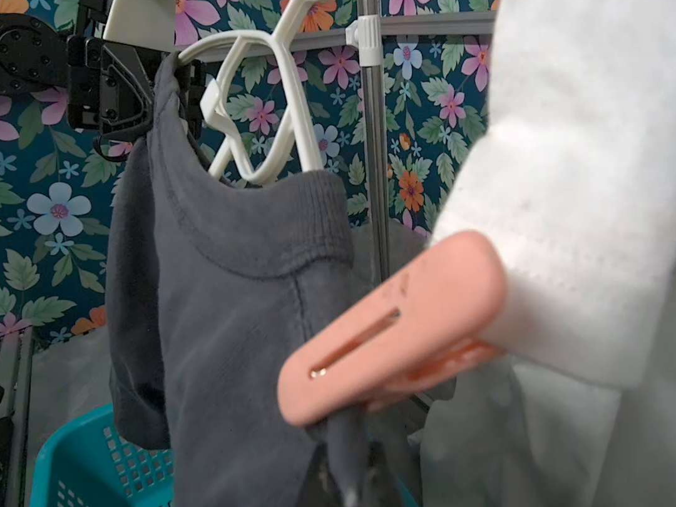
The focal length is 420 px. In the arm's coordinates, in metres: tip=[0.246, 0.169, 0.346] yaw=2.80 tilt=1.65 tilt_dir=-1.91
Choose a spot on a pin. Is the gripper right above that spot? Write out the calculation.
Pin: pixel (394, 326)
Spot straight below the gripper: (339, 468)
Error right in the image ≈ 0.012 m
Error up in the image ≈ -0.009 m, ignoring height (the point only appears above the landing spot because of the viewpoint)
Image right, in the arm's axes = (cos(yaw), sin(yaw)) = (cos(2.80), sin(2.80)) = (-0.942, 0.335)
Image up, in the arm's axes = (-sin(yaw), cos(yaw)) = (-0.335, -0.942)
Move = error right × image right + error up × image up = 0.012 × (-0.942, 0.335) + (-0.009) × (-0.335, -0.942) = (-0.008, 0.012) m
Target = tip + move = (0.246, 0.169) + (-0.008, 0.012) = (0.238, 0.181) m
Length of the move = √((-0.008)² + 0.012²) = 0.014 m
Lined up (within 0.02 m)? 0.014 < 0.02, so yes
